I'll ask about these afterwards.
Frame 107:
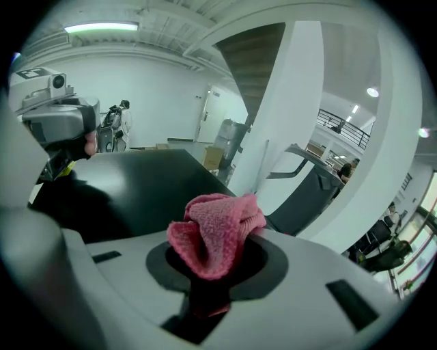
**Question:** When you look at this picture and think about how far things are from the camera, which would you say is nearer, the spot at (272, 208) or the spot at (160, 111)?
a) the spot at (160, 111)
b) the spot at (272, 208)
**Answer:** b

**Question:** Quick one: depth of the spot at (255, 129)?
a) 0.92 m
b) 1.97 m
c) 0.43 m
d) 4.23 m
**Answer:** a

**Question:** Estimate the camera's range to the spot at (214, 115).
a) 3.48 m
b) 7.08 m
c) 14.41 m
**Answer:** a

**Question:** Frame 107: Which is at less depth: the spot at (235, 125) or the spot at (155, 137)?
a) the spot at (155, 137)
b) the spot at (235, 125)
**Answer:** b

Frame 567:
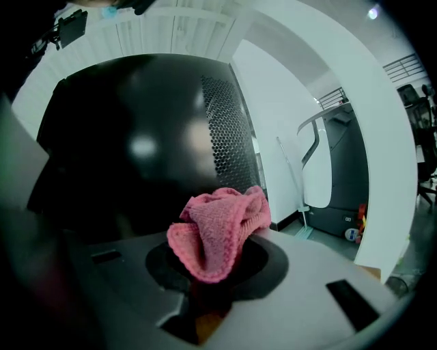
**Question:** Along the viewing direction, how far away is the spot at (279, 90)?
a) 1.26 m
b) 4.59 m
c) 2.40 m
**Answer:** a

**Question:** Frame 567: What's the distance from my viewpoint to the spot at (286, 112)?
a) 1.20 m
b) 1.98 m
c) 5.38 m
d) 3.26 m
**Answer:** a

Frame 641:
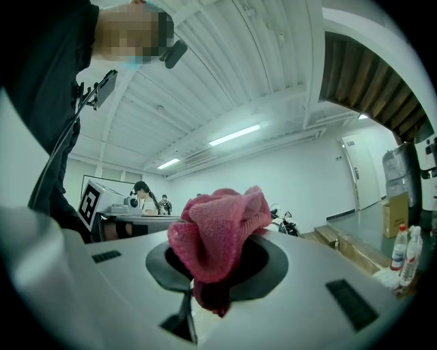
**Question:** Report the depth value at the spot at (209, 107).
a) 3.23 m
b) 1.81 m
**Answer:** b

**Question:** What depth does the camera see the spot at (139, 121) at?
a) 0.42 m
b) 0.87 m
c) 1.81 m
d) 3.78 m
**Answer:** c

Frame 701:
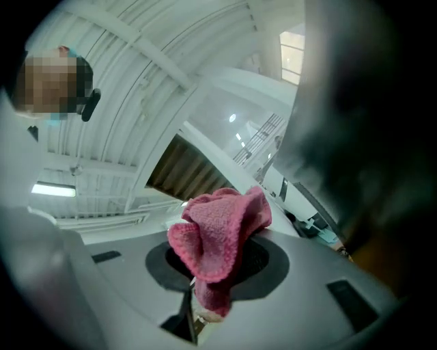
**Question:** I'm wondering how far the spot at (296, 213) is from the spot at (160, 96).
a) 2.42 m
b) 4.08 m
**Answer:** a

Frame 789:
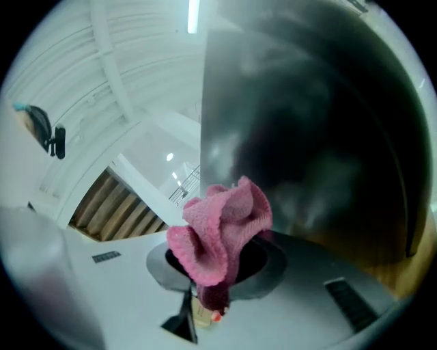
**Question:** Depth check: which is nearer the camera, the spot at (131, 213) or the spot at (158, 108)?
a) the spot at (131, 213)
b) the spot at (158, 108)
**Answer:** b

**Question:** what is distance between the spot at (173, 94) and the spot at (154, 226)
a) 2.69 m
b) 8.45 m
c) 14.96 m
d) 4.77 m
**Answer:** a

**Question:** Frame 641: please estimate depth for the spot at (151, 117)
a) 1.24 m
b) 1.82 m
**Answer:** b

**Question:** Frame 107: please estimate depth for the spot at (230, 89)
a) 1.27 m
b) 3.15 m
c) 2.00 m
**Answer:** b

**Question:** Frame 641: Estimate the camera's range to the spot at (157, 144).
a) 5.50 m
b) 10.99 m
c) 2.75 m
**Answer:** c

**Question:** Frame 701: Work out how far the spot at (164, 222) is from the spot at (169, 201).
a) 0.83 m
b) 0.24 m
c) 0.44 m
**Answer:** a

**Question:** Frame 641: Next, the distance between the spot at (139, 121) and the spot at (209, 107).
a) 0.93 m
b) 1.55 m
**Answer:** b

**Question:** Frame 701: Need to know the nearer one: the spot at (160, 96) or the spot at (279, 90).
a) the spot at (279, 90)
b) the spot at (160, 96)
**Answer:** a

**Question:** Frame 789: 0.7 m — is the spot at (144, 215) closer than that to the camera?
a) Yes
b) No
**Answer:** b

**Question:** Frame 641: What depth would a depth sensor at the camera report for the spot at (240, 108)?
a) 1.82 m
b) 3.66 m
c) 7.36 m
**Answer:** a

